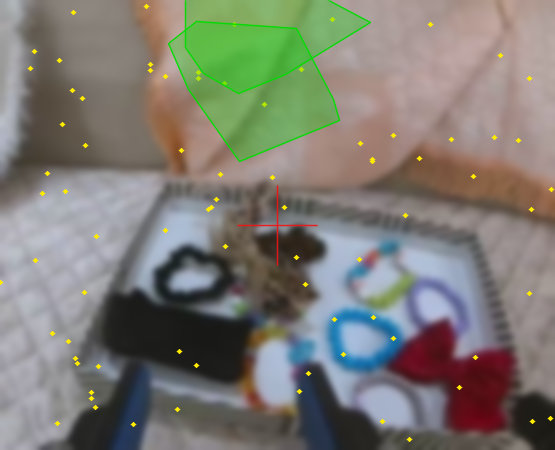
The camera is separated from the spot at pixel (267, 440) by 257 mm.
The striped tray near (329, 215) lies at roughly 420 mm from the camera.
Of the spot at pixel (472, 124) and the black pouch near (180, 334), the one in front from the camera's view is the black pouch near (180, 334).
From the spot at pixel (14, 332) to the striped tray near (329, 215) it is 316 mm.
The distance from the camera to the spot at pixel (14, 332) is 298 mm.
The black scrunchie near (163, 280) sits 347 mm from the camera.
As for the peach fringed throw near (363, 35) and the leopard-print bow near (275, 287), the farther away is the peach fringed throw.
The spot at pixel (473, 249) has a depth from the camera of 405 mm.
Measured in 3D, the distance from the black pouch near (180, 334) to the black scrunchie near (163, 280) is 74 mm.
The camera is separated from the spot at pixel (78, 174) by 514 mm.
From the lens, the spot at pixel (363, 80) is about 433 mm away.
